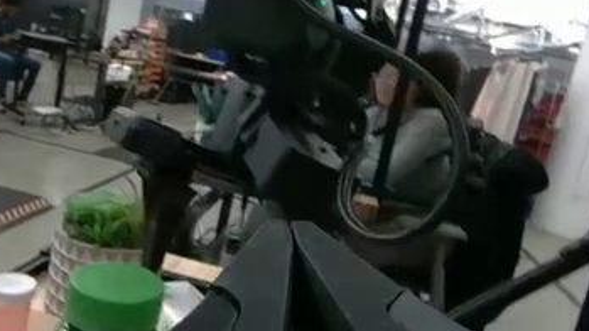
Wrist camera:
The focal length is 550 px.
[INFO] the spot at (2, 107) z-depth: 206.3in
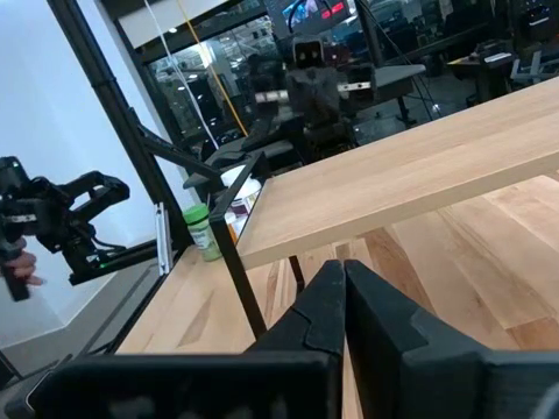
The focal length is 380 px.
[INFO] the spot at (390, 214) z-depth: 9.5in
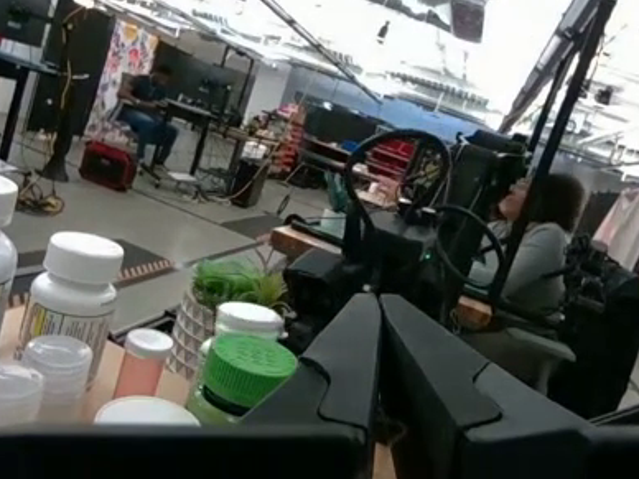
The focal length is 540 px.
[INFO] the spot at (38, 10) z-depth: 153.1in
